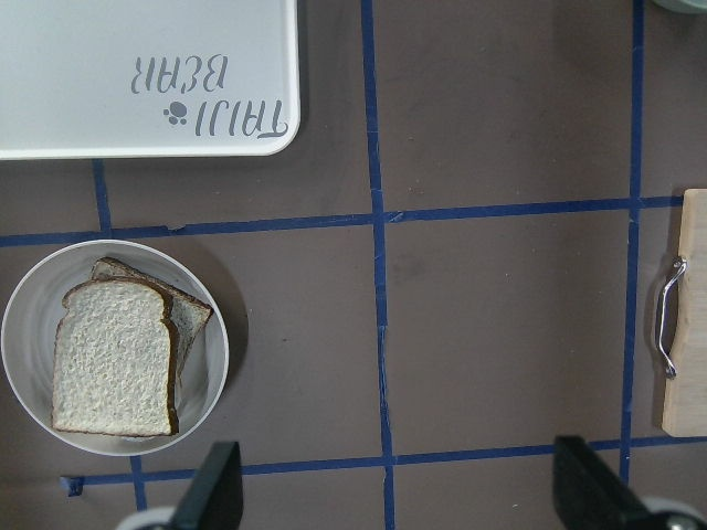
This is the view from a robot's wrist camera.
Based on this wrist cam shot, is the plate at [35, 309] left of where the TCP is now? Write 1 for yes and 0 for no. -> 1
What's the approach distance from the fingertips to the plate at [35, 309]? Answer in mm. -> 298 mm
